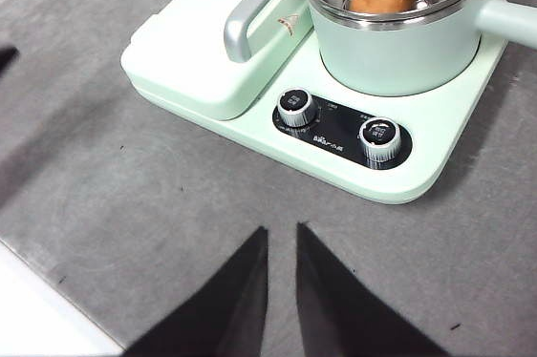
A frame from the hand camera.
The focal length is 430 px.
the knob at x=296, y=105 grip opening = 3 cm
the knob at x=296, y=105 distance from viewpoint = 39 cm
